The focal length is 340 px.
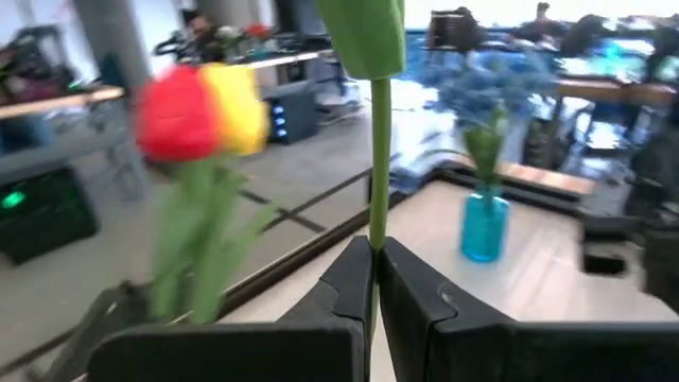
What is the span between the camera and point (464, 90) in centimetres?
40.4

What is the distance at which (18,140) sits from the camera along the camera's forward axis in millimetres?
2267

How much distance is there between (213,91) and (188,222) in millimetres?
71

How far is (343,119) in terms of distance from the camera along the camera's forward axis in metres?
4.433

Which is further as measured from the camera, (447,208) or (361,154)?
(361,154)

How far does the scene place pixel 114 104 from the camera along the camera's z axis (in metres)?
2.587

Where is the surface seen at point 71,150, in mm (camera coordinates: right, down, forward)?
(-1874, -304, 2346)

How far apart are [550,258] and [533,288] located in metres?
0.079

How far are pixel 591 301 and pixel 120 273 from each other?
223.7 centimetres

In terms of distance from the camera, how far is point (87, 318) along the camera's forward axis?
32.94 inches

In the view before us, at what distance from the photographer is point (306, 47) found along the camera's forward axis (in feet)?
12.374

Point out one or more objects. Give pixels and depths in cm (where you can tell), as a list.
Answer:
- green leaf (365, 31): 8.1 cm
- green stem (373, 229)

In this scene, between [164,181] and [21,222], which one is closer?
[21,222]

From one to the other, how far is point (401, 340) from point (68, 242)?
9.378ft

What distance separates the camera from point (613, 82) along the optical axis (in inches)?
60.66

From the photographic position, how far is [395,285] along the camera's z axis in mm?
79

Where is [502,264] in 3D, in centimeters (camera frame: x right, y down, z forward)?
(23.6, 10.5, 50.7)

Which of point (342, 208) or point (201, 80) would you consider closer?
point (201, 80)
